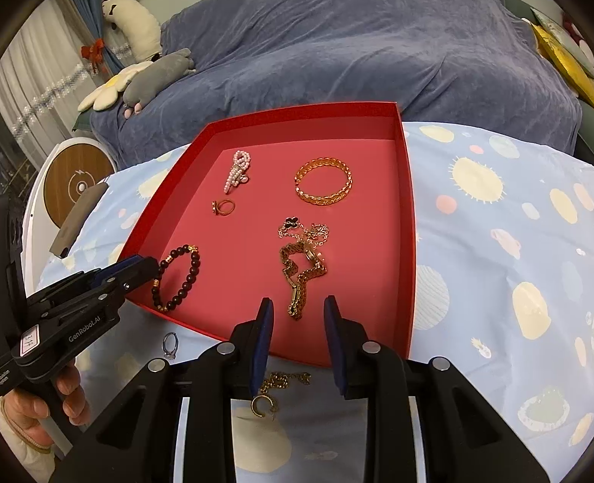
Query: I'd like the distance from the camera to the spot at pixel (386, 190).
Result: About 199 mm.
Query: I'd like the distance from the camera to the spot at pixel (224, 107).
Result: About 694 mm.
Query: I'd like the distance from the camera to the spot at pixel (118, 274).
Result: About 135 mm.
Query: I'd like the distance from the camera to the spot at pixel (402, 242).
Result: About 159 mm.
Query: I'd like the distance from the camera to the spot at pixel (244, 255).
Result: About 201 mm.
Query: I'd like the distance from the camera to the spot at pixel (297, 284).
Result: About 169 mm.
